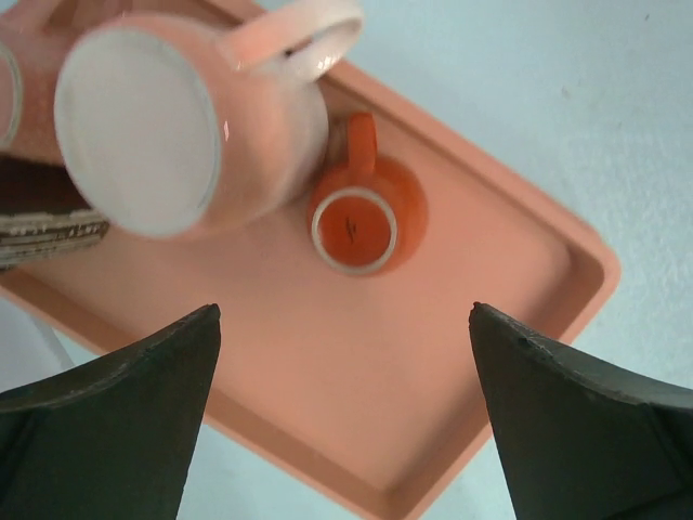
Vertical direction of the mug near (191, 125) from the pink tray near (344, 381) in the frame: up
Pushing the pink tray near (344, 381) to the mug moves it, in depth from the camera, closer
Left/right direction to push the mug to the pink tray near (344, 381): right.
